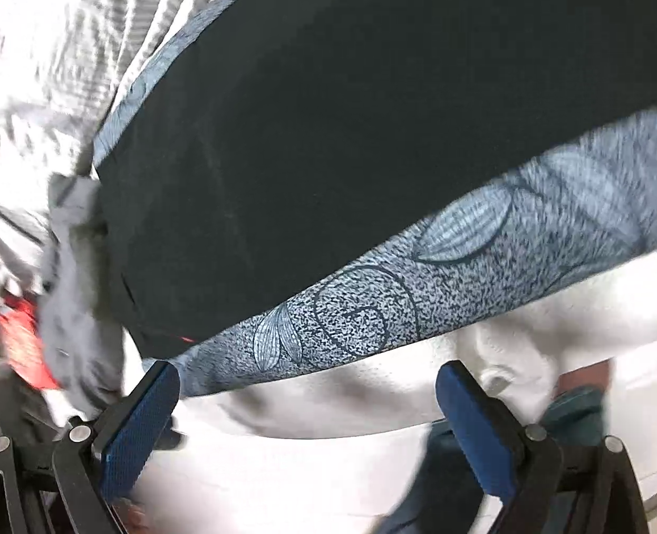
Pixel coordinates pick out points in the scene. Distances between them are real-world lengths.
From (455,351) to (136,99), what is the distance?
1.379 feet

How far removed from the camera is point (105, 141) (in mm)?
354

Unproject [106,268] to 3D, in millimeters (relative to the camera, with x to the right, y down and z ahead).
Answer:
(-299, 2, 368)

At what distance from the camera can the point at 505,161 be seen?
10.3 cm

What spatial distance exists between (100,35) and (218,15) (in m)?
0.228

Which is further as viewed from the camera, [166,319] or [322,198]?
[166,319]

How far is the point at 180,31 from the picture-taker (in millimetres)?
264

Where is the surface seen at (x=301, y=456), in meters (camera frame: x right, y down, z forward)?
(-0.074, 0.574, 0.870)

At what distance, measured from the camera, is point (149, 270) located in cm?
26.9

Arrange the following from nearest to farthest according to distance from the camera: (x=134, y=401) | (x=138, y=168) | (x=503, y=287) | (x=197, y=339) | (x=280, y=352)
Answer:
(x=134, y=401)
(x=503, y=287)
(x=280, y=352)
(x=197, y=339)
(x=138, y=168)

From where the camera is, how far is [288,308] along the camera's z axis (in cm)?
16.7

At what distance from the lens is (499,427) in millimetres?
70

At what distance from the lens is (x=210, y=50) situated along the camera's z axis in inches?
9.20

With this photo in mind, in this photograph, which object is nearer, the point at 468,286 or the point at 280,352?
the point at 468,286

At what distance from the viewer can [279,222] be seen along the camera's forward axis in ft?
0.535

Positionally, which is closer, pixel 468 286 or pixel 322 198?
pixel 468 286

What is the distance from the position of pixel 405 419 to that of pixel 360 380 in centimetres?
4.6

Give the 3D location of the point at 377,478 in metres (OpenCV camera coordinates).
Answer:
(0.137, 0.555, 0.726)

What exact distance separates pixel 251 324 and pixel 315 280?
5.4 cm

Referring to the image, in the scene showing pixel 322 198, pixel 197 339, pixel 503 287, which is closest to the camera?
pixel 503 287

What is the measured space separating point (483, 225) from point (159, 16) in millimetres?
452

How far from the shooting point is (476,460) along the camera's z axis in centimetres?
7.5

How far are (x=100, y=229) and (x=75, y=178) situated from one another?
0.385 feet
